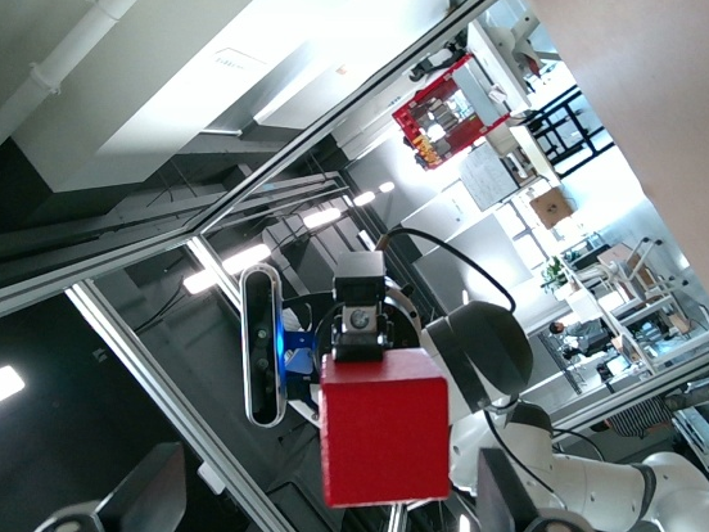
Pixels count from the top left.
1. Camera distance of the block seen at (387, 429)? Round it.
17 cm
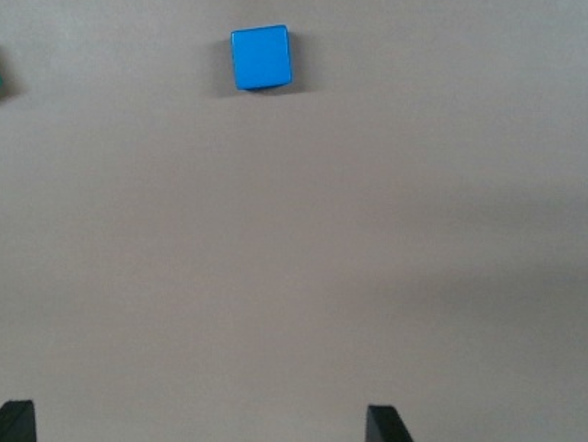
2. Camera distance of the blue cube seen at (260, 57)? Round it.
49 cm
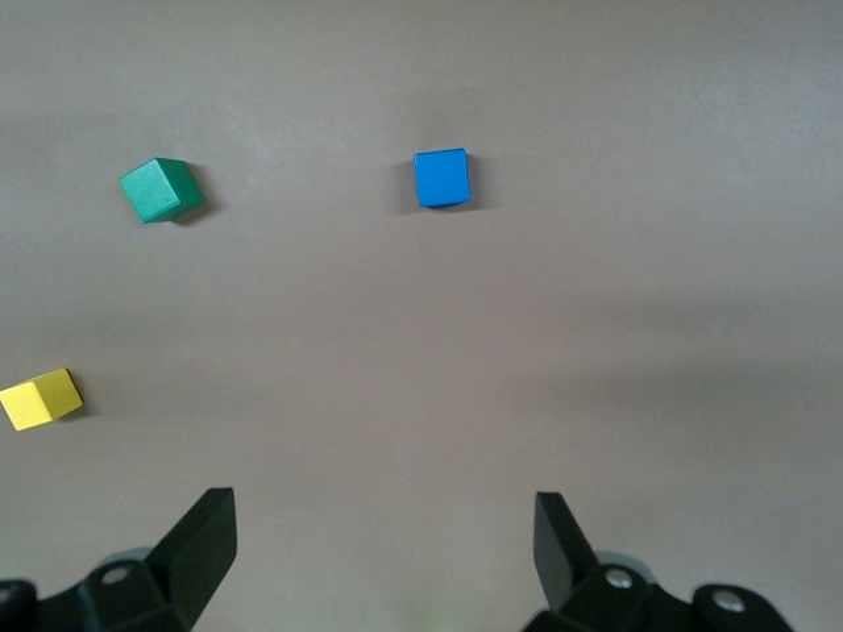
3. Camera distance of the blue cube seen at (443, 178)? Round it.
48 cm
